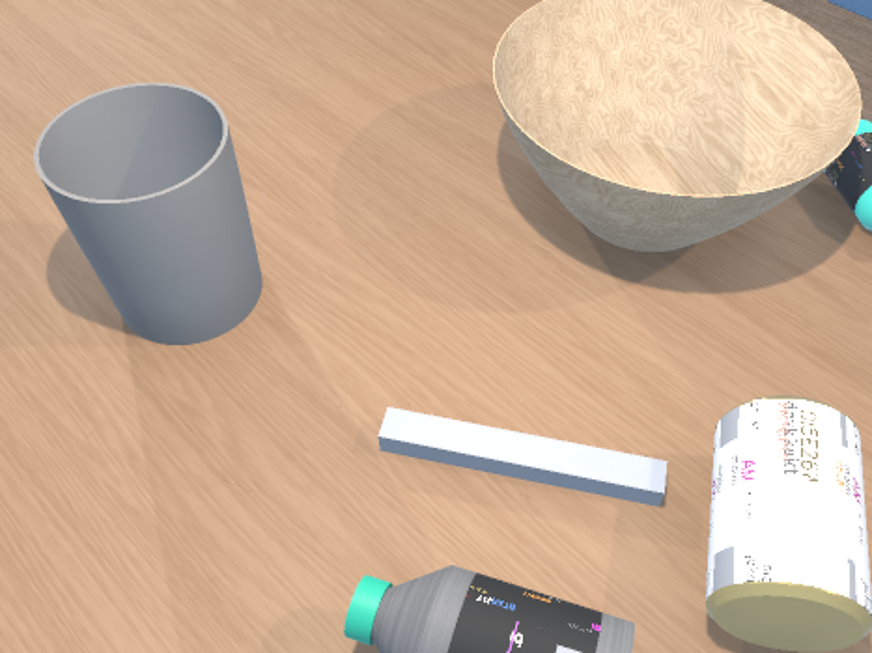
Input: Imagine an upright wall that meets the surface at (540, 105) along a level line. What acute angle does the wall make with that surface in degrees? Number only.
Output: 31
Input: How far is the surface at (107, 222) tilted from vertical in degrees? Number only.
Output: 1
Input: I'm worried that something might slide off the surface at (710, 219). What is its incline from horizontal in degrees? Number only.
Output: 64
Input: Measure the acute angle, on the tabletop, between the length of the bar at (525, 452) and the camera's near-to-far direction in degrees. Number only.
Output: 75
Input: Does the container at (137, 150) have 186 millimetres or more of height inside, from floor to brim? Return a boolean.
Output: false
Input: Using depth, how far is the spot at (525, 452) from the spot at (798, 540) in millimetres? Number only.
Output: 152
